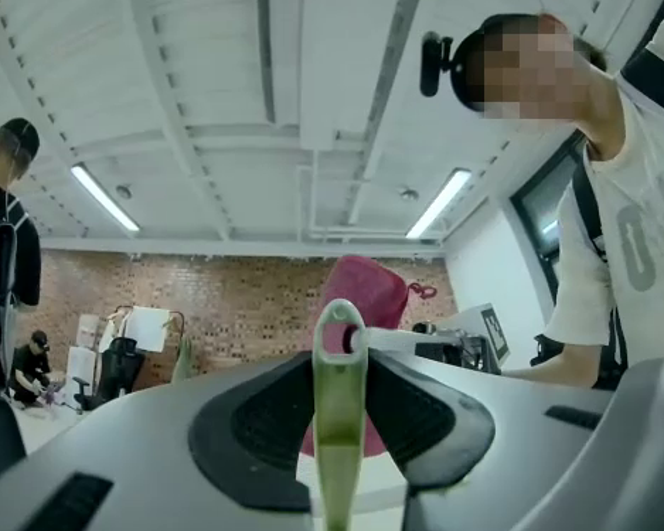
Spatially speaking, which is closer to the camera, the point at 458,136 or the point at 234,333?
the point at 458,136

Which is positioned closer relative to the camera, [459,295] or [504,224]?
[504,224]

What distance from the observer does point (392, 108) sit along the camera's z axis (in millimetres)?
1368

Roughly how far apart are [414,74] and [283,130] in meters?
1.22

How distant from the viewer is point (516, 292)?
2.06 meters

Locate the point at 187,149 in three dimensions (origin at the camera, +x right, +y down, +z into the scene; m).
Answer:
(-1.398, -1.086, 1.646)

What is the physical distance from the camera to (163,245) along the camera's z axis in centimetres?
281.6

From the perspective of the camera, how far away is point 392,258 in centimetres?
329.1

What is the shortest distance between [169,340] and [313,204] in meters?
2.36

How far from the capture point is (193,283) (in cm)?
270.3

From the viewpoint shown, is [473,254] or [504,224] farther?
[473,254]

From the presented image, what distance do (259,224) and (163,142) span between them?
1.66m

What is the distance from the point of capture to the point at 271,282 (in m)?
2.88

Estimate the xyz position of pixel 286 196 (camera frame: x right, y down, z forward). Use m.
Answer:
(-0.559, -0.848, 2.502)

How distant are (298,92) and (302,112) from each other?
0.453 feet

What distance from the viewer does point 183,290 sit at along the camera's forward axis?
2640 mm

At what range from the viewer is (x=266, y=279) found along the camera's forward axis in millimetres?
2892
